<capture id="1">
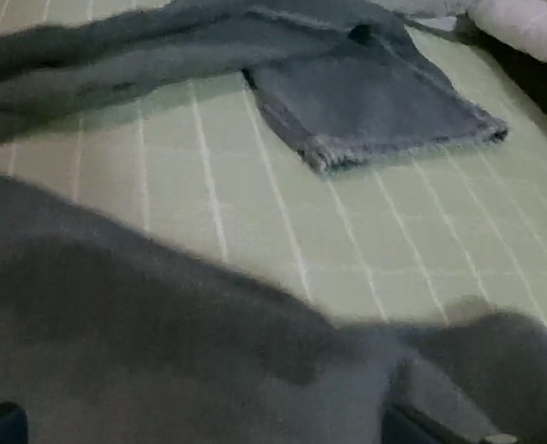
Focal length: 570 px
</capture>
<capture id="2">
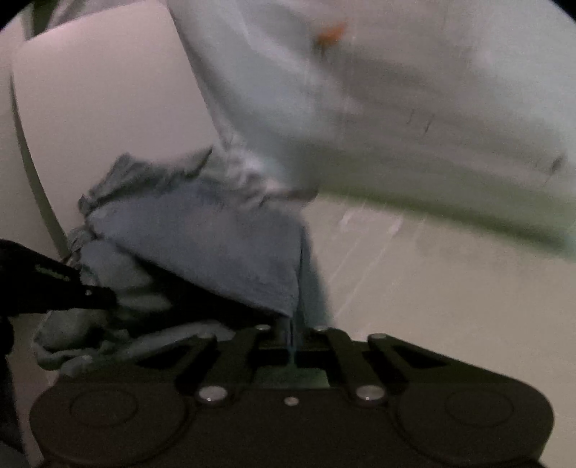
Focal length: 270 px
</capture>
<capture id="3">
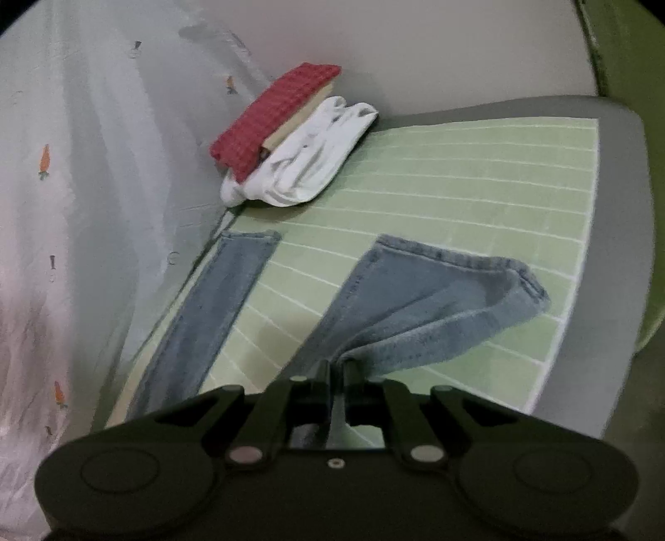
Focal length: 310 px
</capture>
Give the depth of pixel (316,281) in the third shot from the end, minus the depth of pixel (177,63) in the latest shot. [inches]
-6.9 in

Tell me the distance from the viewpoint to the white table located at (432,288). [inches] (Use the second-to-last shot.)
11.8 in

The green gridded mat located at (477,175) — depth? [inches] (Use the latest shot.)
12.5 in

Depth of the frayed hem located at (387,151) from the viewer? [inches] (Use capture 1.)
15.0 in

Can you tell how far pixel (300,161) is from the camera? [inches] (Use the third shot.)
16.8 in

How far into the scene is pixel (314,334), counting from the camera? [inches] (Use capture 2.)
4.0 in

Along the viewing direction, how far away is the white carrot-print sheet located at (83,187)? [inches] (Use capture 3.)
16.5 in

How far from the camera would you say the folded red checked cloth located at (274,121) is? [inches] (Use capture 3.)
16.0 in

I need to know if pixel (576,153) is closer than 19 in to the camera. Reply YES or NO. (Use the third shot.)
YES

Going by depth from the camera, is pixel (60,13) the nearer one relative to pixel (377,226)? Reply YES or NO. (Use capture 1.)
NO

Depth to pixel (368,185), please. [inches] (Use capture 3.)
17.0 in

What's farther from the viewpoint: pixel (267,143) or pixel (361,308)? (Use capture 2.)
Pixel (267,143)

